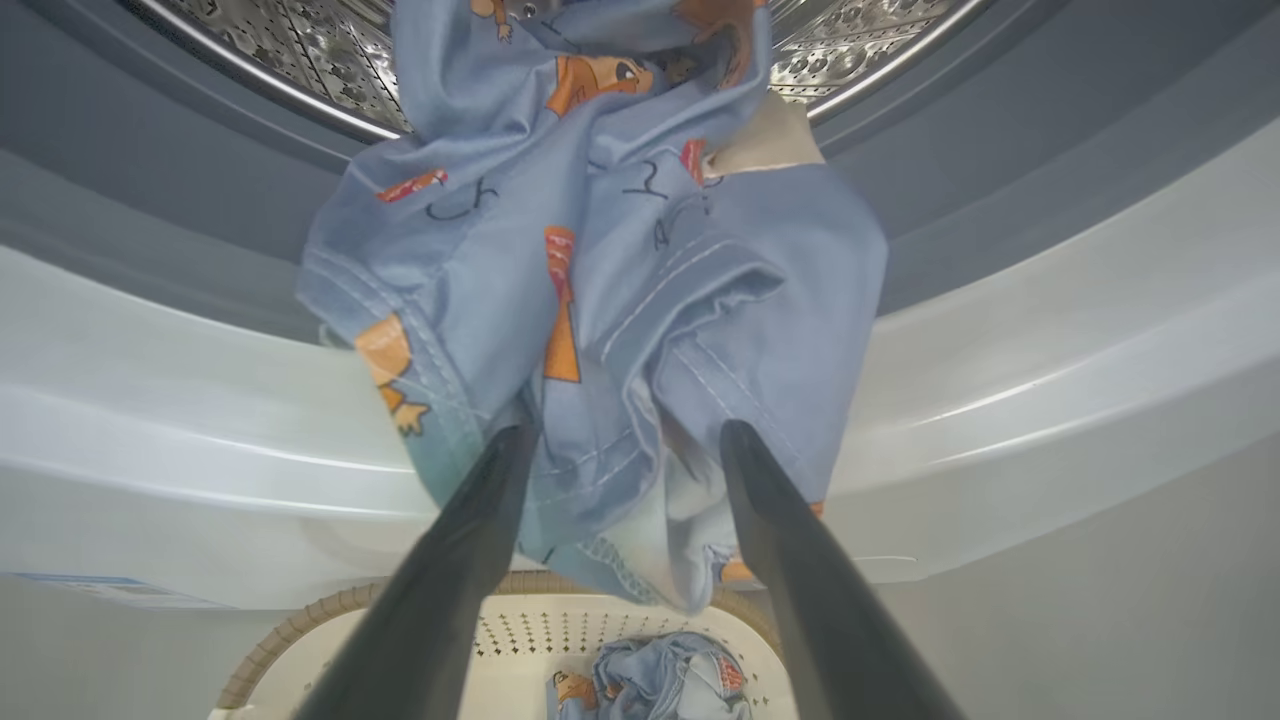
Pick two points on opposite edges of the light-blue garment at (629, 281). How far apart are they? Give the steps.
True span ≈ 14.0 cm
Edges: (334, 196), (863, 350)
Apparent span = sqrt((863 - 334)^2 + (350 - 196)^2) = 551 px
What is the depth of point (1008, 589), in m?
0.406
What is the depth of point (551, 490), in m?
0.105
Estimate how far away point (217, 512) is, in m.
0.173
